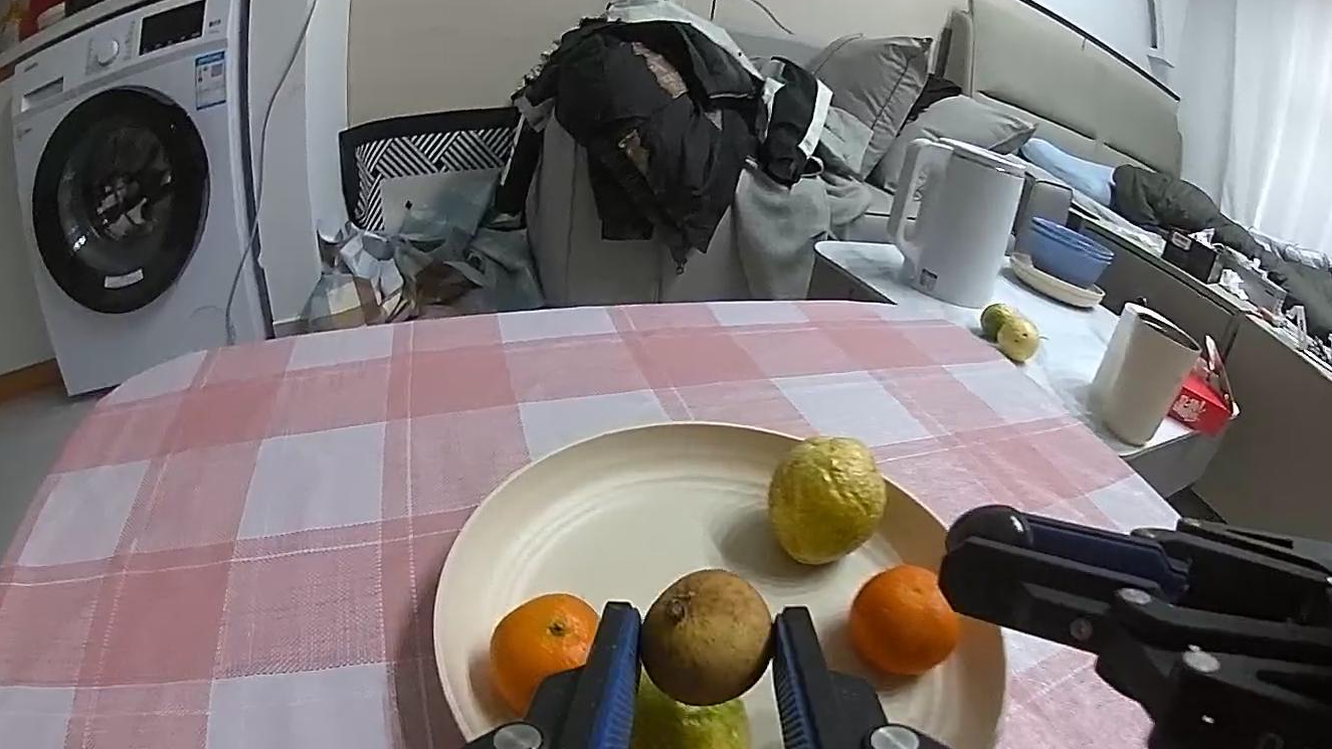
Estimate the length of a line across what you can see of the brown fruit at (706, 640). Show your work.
Actual size: about 2.7 cm
Endpoints: (706, 570), (706, 706)
Apparent size = 706 - 570 = 136 px
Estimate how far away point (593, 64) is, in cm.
88.2
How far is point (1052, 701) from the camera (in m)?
0.20
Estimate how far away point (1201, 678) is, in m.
0.08
